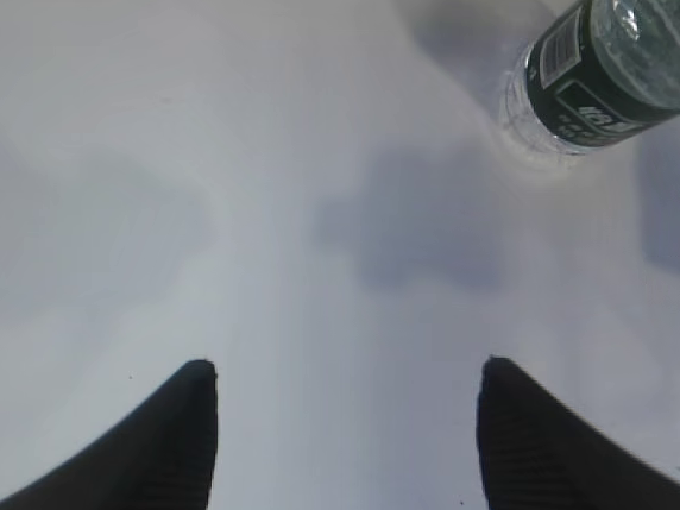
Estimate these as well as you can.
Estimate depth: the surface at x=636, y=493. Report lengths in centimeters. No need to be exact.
7 centimeters
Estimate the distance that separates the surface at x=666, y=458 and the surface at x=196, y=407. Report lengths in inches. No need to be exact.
10 inches
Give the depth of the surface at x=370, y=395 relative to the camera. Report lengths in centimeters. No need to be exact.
27 centimeters
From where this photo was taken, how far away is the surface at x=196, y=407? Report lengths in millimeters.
103 millimeters
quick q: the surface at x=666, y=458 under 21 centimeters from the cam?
no
